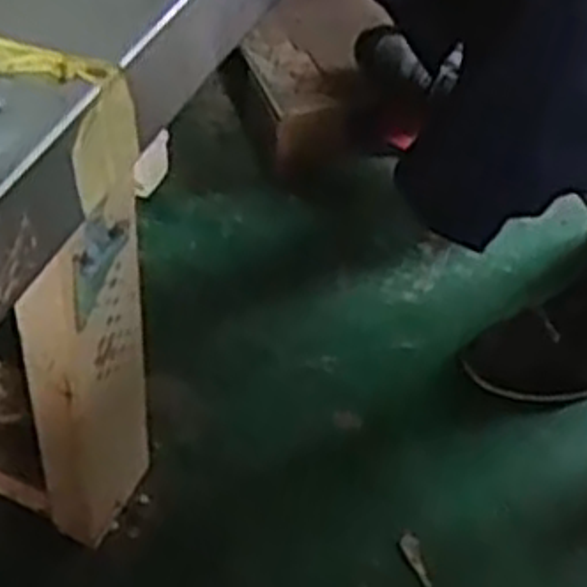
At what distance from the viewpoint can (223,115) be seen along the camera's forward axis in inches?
57.84

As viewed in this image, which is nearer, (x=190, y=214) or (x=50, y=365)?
(x=50, y=365)

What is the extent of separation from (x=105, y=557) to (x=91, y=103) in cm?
70.8

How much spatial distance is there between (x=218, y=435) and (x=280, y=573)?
0.148 metres

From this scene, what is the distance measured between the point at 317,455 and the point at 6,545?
11.98 inches

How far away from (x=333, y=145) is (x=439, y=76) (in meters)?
0.145

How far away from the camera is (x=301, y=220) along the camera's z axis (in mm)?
1353

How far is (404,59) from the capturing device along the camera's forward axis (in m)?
1.291

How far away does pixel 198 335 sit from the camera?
1199 millimetres

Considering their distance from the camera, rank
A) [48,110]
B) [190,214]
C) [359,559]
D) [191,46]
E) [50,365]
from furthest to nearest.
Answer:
[190,214] > [359,559] > [50,365] > [191,46] > [48,110]

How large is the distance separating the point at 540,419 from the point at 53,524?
49.5 cm

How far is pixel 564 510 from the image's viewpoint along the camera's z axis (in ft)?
3.793

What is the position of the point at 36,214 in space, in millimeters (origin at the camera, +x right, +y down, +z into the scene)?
(-97, -30, 434)

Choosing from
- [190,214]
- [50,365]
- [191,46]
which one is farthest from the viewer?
[190,214]

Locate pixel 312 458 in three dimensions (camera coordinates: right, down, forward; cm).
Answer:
(1.7, 15.9, 114.4)

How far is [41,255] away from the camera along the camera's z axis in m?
0.441

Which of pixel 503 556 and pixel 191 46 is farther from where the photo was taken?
pixel 503 556

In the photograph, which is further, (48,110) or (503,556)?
(503,556)

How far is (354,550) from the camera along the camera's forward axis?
1.087 meters

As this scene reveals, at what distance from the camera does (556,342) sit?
1.208 metres

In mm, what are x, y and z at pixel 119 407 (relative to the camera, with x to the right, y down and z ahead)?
(-143, 93, 954)

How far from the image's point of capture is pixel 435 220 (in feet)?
3.368

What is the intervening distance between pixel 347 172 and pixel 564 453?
0.400m
